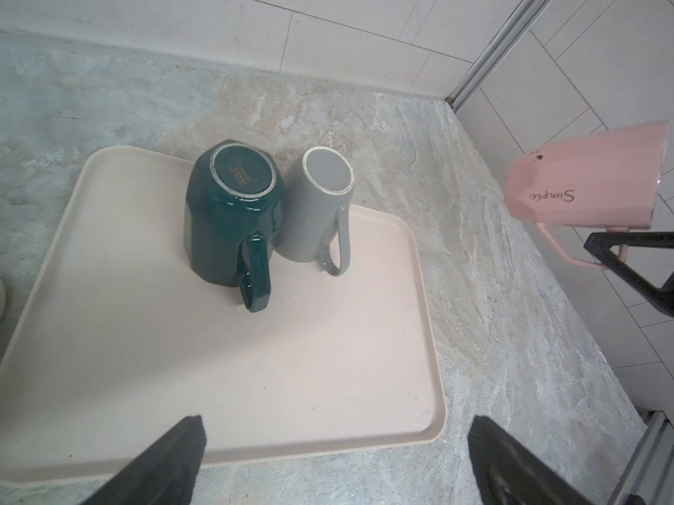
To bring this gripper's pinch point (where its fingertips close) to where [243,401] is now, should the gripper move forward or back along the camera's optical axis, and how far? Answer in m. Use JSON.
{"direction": "forward", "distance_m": 0.151}

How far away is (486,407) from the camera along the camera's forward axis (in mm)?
350

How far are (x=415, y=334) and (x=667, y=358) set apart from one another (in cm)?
51.3

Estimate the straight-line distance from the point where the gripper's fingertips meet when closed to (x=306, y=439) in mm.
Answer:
191

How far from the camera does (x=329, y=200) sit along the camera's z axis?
0.259 m

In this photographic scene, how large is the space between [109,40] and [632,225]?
0.600 m

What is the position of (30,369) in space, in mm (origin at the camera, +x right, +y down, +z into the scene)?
(-219, 78, 196)

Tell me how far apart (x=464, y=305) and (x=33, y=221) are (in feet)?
1.610

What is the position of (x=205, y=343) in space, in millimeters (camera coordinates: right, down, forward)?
(-118, 77, 249)

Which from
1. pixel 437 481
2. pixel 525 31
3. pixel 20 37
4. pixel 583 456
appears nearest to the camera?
pixel 437 481

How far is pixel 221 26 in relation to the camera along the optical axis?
1.355 ft

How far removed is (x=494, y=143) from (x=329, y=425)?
69.8 centimetres

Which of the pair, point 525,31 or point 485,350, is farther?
point 525,31

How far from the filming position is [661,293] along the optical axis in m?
0.226

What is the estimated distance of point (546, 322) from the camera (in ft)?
1.580

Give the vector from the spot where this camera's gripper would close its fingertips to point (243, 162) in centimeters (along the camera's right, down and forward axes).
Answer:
(-6.9, -11.8, 12.2)

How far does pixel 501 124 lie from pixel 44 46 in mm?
786

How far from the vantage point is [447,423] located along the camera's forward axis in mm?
318

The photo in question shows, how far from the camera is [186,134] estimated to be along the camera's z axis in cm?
34.5

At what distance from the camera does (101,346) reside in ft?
0.717

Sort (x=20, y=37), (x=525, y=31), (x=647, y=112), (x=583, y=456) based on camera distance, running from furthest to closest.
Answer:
(x=525, y=31), (x=647, y=112), (x=583, y=456), (x=20, y=37)

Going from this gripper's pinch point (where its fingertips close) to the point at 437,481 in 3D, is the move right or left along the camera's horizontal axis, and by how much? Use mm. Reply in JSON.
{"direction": "right", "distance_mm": 106}

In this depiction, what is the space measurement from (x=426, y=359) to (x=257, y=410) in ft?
0.676

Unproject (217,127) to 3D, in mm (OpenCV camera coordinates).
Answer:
(-154, -149, 370)

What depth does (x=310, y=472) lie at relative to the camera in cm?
24.0

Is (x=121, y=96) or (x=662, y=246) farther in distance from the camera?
(x=121, y=96)

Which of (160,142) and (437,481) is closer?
(437,481)
